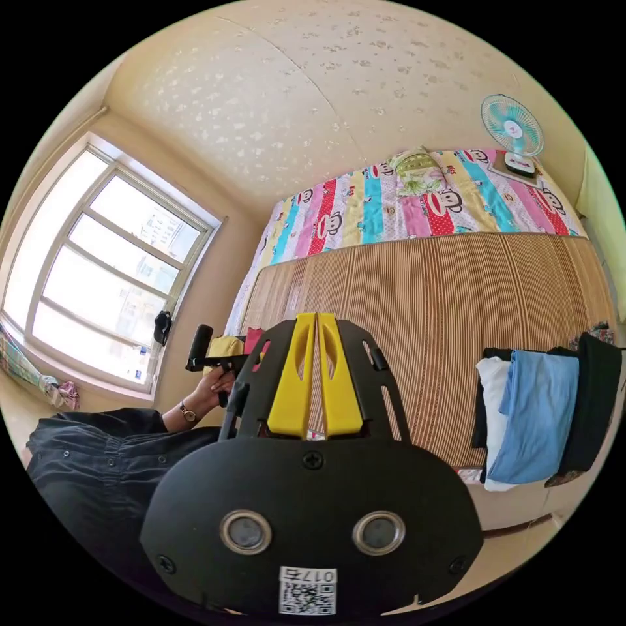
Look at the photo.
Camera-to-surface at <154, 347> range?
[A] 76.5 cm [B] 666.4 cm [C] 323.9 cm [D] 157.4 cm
[D]

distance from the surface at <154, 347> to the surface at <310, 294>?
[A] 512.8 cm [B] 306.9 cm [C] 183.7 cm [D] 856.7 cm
[C]

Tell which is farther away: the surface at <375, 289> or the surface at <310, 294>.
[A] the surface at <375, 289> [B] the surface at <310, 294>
[B]

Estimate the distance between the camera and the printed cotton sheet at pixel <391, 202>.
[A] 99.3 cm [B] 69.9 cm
[A]

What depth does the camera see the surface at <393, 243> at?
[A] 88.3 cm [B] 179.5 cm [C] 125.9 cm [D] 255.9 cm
[A]

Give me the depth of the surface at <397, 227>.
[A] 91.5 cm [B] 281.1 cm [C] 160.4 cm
[A]

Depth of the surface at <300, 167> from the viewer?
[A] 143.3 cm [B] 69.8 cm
[A]

